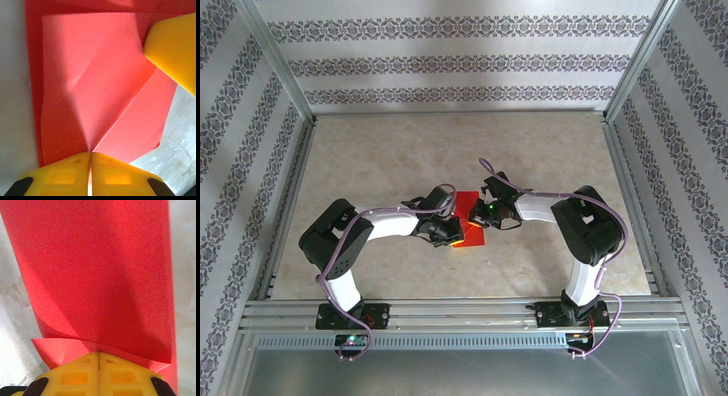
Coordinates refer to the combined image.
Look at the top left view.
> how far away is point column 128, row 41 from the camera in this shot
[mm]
75 mm, roughly.
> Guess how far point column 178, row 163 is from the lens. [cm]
Roughly 20.1 cm from the viewpoint.
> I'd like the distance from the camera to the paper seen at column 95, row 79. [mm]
It's 73 mm away.
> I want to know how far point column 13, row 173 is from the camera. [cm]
Point column 13, row 173 sits about 6.7 cm away.
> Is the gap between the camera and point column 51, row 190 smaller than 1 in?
No.
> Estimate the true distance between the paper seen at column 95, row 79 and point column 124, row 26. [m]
Roughly 0.025 m.
